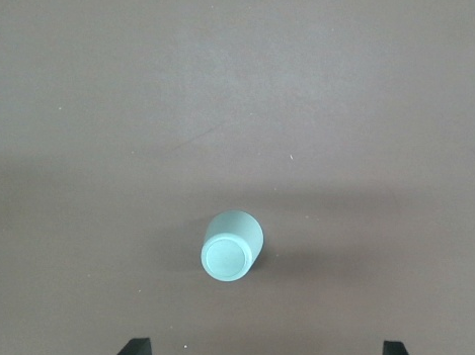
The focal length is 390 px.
Advance the TCP 10 centimeters along its approach direction: would it remain short of the pale blue cup? Yes or no?
yes
Where's the pale blue cup relative to the claw, left or right?
left
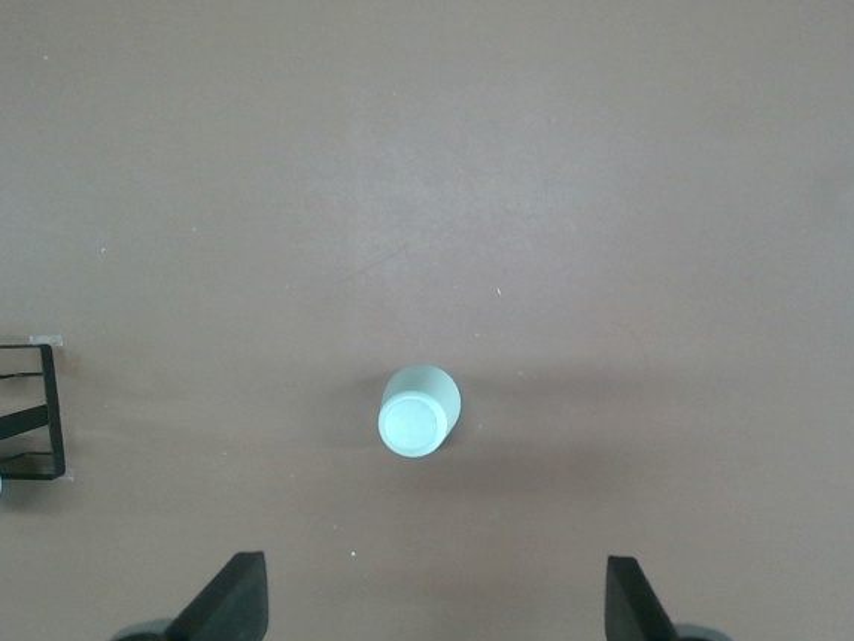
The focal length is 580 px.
Advance the TCP 13 centimeters along its approach direction: would it remain short of the mint cup? Yes or no?
yes
Where's the mint cup relative to the claw, left or right?
left
